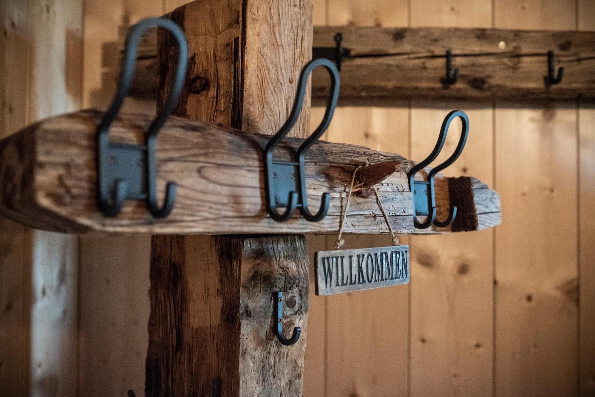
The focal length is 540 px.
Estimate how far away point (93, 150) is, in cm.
45.4
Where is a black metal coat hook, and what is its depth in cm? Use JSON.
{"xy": [136, 159], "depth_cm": 47.3}
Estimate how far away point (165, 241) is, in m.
0.722
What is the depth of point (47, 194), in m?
0.433
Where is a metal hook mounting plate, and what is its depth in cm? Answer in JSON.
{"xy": [124, 170], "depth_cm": 46.8}
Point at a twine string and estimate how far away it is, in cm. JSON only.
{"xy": [344, 213], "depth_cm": 61.1}
